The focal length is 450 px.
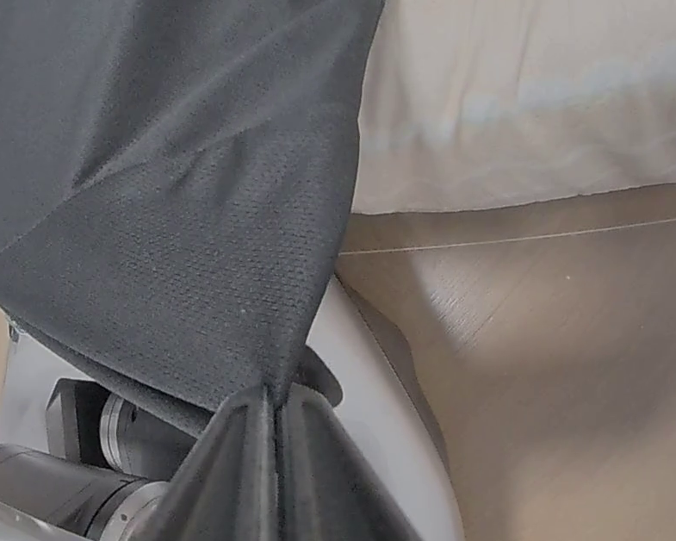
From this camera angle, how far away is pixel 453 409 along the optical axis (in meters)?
0.564

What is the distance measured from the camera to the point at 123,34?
171 mm

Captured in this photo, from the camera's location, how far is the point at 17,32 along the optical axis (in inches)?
8.10

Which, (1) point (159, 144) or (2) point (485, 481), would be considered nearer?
(1) point (159, 144)

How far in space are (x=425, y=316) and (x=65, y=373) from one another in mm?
423

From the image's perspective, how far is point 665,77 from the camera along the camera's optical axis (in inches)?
6.03

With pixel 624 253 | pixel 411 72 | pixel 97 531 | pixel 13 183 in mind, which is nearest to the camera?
pixel 411 72

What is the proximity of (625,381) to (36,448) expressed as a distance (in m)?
0.688

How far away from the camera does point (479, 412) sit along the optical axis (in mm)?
556

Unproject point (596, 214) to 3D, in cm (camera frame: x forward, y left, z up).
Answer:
(51.7, -31.8, 5.6)

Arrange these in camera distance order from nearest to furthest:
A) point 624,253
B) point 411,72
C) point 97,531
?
point 411,72 → point 97,531 → point 624,253

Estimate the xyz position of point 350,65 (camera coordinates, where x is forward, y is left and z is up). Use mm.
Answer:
(143, -6, 69)

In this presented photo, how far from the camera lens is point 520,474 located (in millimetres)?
544

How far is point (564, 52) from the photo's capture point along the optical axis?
0.154 m

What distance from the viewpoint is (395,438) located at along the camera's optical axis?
0.361 meters

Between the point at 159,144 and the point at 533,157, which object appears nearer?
the point at 159,144

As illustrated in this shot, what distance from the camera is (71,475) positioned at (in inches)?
11.75

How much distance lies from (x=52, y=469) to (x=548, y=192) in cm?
40.4

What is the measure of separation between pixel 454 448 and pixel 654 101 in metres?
0.495

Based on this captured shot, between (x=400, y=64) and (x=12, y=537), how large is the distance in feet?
0.978

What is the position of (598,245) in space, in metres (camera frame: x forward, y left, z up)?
(0.518, -0.318, 0.018)

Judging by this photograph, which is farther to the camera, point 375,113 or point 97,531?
point 97,531

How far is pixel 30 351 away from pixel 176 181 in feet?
1.318
